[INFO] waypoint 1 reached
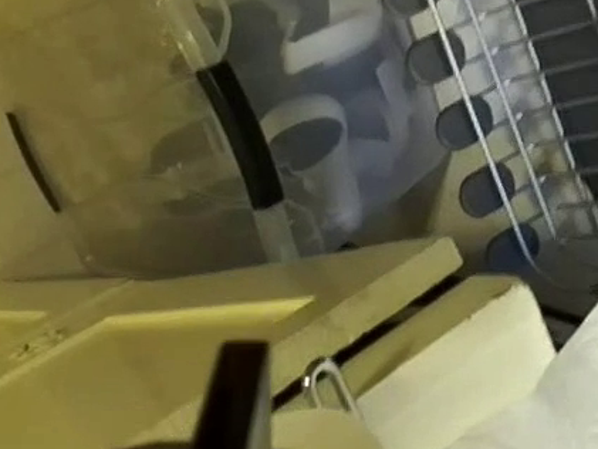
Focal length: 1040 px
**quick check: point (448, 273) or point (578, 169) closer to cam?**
point (448, 273)

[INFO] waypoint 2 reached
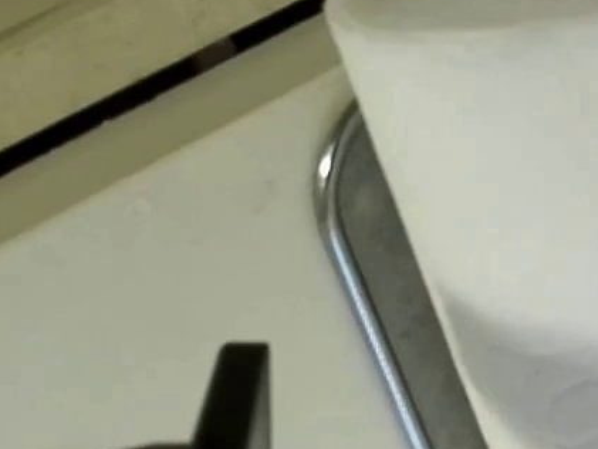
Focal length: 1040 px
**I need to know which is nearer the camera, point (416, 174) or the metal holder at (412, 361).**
point (416, 174)

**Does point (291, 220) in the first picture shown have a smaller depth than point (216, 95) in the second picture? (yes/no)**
no

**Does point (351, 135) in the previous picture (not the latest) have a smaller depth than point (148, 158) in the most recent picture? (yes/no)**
no

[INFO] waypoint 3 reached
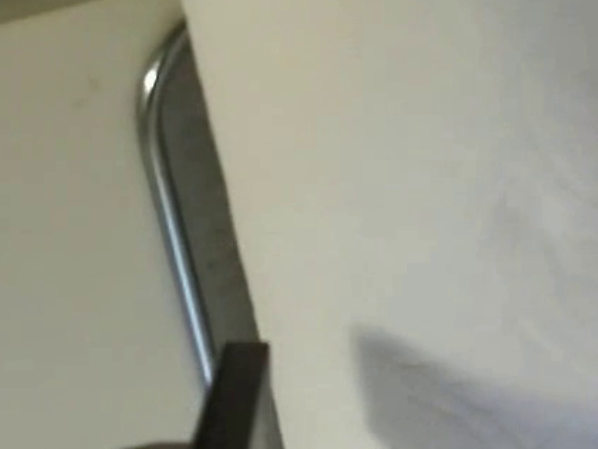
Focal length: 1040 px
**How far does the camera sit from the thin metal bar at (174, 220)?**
approx. 27 centimeters

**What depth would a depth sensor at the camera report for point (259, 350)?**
approx. 15 centimeters

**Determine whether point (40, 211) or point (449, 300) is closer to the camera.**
point (449, 300)

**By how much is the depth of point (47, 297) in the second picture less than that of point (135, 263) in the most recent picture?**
4 centimeters

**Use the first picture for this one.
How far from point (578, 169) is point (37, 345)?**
approx. 48 centimeters

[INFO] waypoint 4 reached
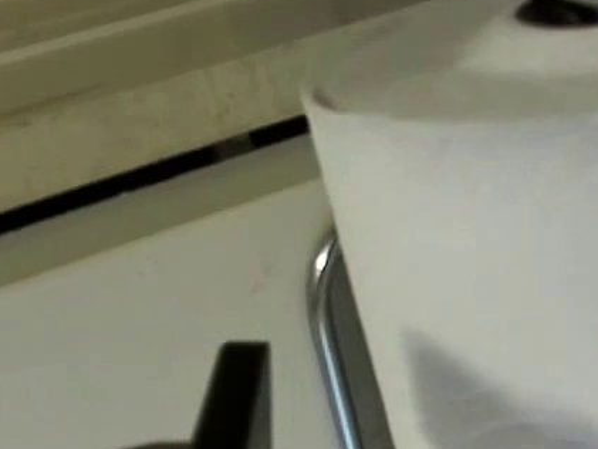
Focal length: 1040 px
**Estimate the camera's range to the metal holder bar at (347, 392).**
approx. 28 centimeters

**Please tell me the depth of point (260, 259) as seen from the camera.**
approx. 27 centimeters

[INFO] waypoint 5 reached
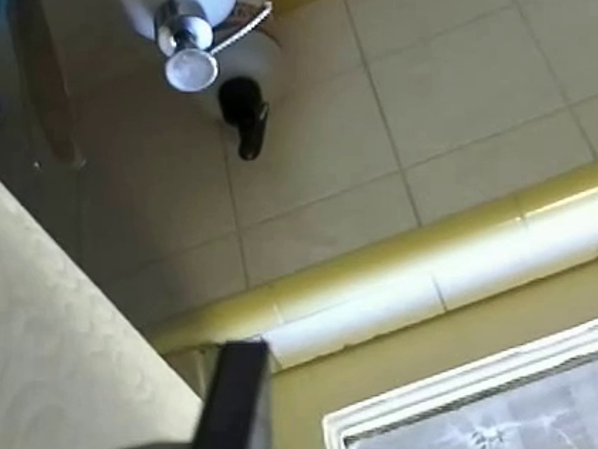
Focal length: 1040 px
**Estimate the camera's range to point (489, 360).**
approx. 61 centimeters

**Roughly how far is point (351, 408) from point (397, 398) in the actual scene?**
approx. 3 centimeters

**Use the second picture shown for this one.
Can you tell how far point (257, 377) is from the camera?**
approx. 14 centimeters

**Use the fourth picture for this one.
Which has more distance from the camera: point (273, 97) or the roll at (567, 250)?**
point (273, 97)

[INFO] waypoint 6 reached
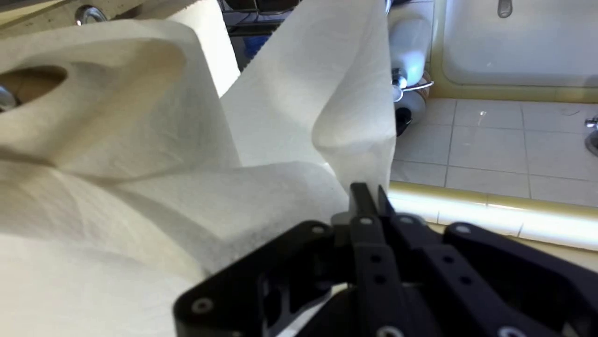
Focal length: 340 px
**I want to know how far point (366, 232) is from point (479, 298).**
approx. 4 centimeters

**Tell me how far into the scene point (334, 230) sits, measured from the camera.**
approx. 13 centimeters

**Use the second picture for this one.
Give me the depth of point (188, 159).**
approx. 24 centimeters

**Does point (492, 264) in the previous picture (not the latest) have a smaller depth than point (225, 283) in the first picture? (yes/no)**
yes

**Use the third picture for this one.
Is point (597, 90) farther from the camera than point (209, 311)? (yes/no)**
no

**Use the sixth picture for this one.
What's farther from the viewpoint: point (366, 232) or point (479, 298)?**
point (366, 232)

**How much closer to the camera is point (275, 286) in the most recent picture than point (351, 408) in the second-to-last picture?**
51 centimeters

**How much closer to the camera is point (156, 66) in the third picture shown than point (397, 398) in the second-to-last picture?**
36 centimeters

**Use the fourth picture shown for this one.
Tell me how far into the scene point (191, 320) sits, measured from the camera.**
approx. 26 centimeters

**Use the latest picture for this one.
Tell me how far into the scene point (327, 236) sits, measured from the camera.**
approx. 12 centimeters

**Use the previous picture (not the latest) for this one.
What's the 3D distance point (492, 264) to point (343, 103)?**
approx. 16 centimeters

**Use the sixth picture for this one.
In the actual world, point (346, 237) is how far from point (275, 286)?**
approx. 3 centimeters

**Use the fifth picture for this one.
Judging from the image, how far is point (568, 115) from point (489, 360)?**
approx. 15 centimeters

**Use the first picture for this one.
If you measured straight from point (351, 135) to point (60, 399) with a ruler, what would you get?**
approx. 44 centimeters

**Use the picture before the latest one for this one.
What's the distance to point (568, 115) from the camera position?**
approx. 62 centimeters

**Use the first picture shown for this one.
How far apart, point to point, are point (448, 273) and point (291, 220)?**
approx. 33 centimeters

